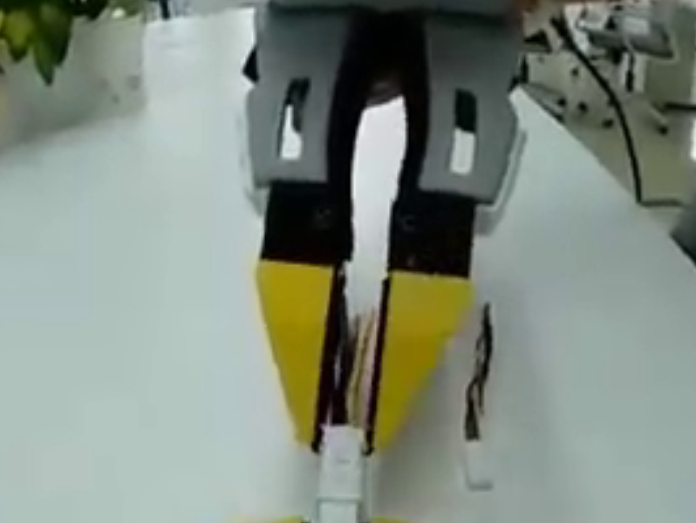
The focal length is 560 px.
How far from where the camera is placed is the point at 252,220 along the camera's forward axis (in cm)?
34.2

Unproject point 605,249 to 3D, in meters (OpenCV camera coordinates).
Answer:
(0.145, -0.007, 0.288)

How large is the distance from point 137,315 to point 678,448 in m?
0.251

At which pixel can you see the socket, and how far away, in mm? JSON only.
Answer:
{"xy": [341, 461], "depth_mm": 131}

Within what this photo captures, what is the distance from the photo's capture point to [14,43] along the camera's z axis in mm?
484

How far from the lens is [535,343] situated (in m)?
0.227

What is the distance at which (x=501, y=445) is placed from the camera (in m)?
0.183

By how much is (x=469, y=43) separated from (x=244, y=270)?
0.593 feet

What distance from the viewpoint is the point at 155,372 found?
0.744ft

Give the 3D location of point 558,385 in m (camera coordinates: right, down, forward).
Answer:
(0.084, 0.049, 0.205)

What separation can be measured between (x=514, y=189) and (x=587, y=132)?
287.2 cm

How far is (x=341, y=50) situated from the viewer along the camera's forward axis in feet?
0.513

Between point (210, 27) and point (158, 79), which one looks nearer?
point (158, 79)

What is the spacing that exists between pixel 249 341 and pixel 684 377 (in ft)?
0.626

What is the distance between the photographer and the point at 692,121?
3020 millimetres

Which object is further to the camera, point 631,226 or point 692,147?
point 692,147

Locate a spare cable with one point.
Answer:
(474,401)

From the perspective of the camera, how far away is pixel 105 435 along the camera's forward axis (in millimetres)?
196
